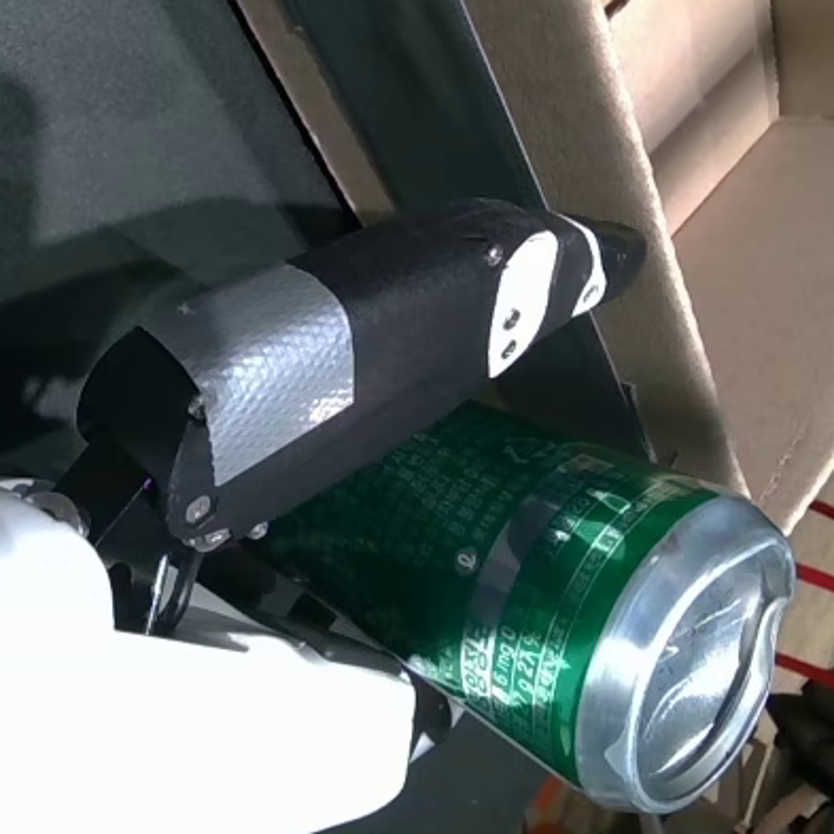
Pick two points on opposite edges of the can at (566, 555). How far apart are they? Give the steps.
True span ≈ 4.7 cm
Edge pixels: (460, 701), (635, 461)
Apparent span = √((635 − 460)² + (701 − 461)²) = 297 px
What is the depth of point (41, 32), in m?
0.172
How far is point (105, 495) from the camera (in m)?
0.094
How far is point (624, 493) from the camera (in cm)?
12.5
